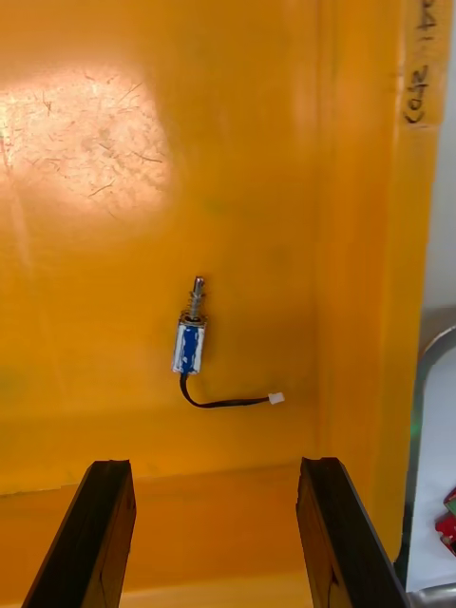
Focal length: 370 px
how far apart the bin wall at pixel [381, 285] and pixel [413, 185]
3.6 cm

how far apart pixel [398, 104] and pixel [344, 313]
9.5 cm

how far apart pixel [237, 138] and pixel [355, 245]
7.6 cm

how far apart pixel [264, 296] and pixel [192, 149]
8.4 cm

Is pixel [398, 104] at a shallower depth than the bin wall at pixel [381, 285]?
yep

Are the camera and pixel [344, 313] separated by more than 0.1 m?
yep

